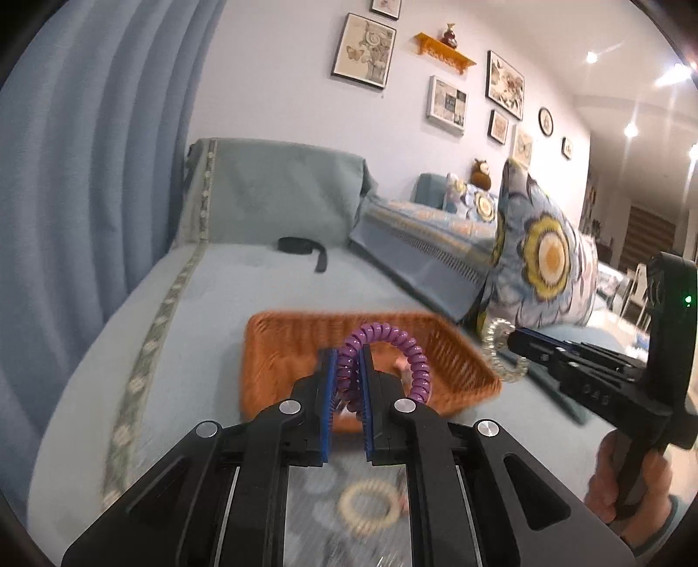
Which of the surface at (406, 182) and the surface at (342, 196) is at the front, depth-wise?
the surface at (342, 196)
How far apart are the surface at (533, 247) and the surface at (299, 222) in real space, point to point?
894 millimetres
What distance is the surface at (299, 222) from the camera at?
1095 millimetres
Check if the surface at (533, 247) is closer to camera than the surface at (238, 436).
no
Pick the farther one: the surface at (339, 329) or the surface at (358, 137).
the surface at (358, 137)
